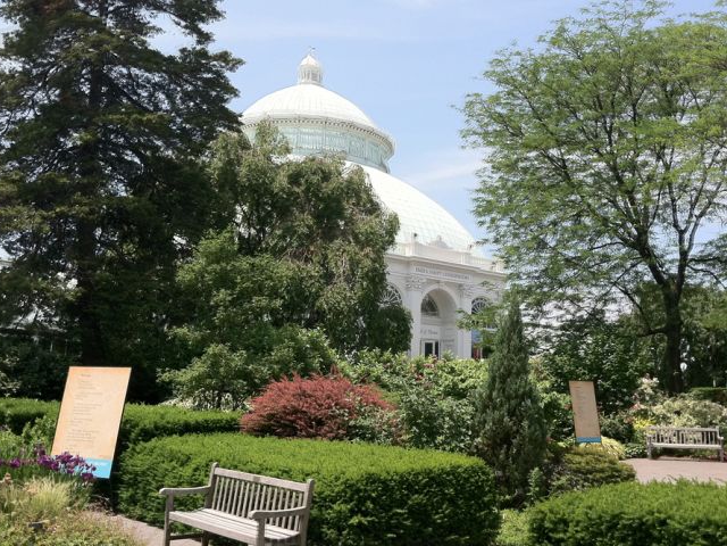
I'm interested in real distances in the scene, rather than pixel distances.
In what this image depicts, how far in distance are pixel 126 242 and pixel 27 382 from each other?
15.2 feet

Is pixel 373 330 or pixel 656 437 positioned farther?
pixel 373 330

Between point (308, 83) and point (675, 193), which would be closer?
point (675, 193)

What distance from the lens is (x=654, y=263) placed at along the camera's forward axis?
77.9 feet

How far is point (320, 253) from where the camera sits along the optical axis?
26.7m

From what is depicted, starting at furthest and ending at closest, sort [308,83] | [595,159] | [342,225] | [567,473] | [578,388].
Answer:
[308,83], [342,225], [595,159], [578,388], [567,473]

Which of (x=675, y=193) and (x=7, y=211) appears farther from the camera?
(x=675, y=193)

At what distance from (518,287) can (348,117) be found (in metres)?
34.3

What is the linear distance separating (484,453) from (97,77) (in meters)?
17.1

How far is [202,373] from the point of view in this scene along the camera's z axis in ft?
51.8

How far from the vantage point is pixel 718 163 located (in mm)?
22074

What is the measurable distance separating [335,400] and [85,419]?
134 inches

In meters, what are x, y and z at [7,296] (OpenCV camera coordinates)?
(-8.96, 0.59, 19.33)

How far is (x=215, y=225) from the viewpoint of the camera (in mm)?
24952

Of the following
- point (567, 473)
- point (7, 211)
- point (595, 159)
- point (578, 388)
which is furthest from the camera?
point (595, 159)

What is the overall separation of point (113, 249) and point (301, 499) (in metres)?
16.4

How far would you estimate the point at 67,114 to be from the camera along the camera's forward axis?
828 inches

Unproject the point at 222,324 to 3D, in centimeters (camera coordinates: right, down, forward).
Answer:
(-313, 114, 1705)

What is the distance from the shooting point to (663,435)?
64.0ft

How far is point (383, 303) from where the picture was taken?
103 feet

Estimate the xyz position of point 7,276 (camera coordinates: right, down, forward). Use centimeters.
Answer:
(-885, 10, 1908)

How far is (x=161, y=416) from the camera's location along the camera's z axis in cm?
1124

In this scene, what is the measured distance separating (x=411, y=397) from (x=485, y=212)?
15.0m
